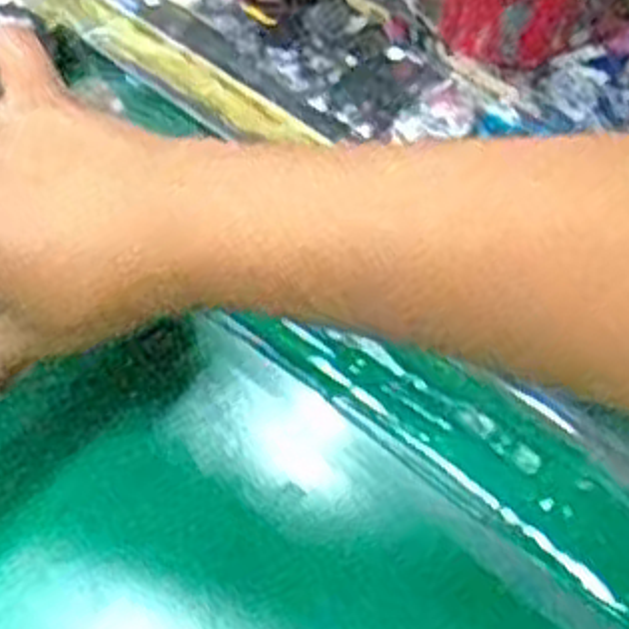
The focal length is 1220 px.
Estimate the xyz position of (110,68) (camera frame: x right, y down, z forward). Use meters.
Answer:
(-0.097, -0.117, 0.575)

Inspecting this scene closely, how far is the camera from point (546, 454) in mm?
475

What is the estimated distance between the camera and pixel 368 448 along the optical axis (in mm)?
490

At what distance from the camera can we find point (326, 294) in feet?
1.19

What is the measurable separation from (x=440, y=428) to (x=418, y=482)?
25 millimetres

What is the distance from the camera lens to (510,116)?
59.8 centimetres

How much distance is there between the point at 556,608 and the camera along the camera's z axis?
0.45 meters

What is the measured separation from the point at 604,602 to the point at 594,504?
0.04 meters

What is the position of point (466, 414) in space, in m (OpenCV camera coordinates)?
(0.061, 0.040, 0.491)

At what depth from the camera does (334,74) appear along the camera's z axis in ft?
2.04

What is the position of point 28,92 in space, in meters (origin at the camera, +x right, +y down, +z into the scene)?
(-0.102, -0.079, 0.431)

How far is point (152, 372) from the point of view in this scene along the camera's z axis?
0.51 meters

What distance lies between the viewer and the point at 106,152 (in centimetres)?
39.3

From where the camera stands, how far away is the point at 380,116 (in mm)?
611
